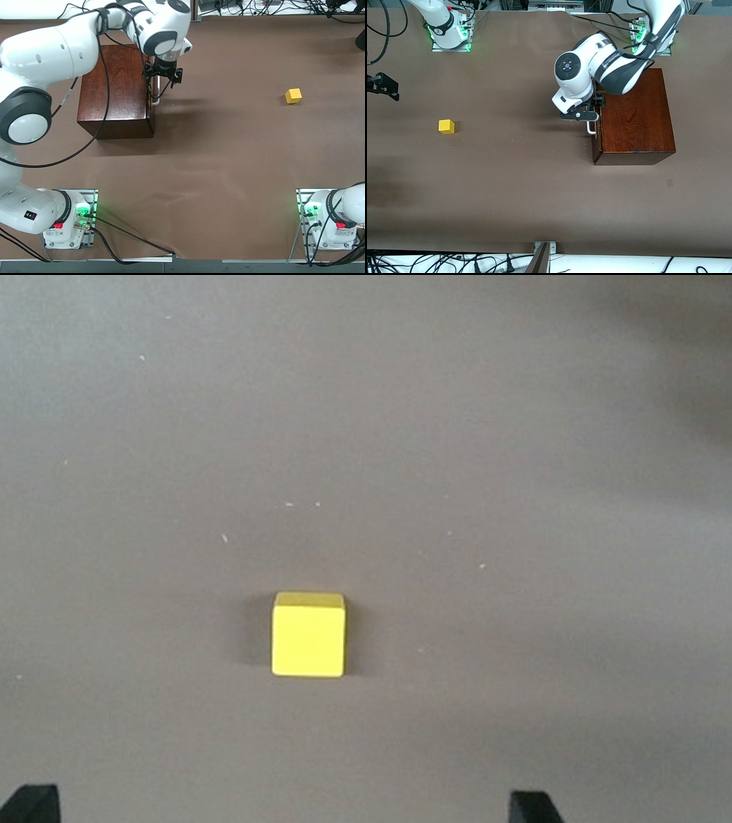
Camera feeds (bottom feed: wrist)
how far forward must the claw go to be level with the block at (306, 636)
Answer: It's 0.362 meters.
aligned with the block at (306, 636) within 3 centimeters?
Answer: No
